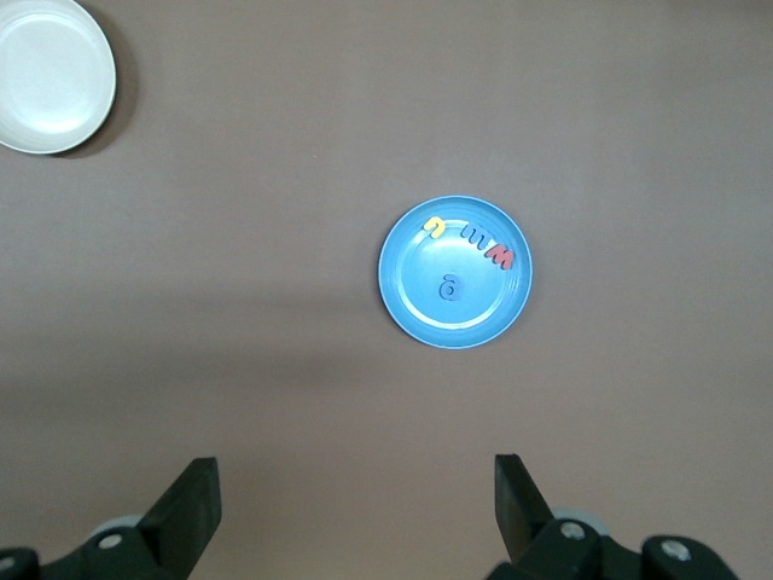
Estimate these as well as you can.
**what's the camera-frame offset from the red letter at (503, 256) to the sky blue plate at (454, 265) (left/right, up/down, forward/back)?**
63 mm to the left, 11 mm down, 6 mm forward

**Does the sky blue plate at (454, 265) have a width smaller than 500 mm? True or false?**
true

